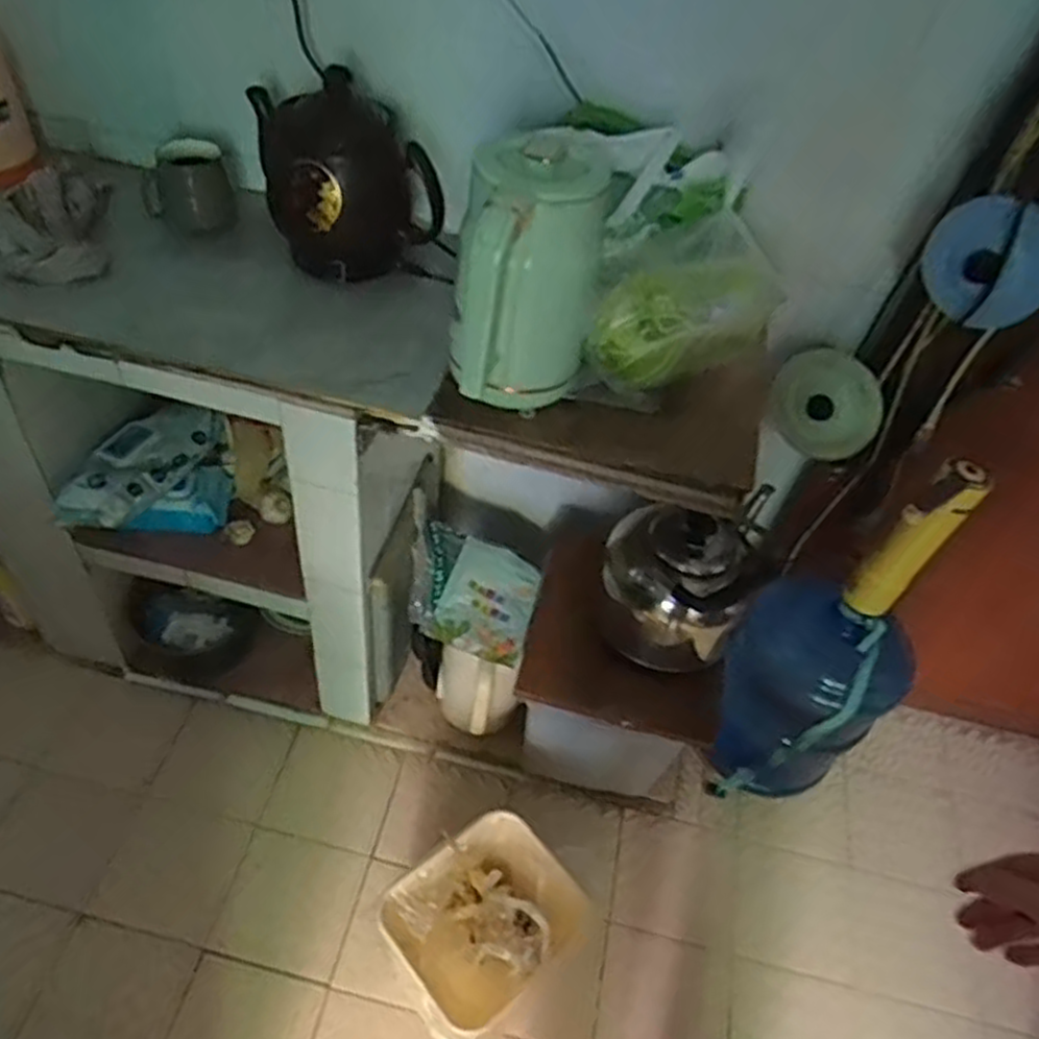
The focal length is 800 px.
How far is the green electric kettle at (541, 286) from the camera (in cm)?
82.6
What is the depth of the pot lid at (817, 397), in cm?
109.4
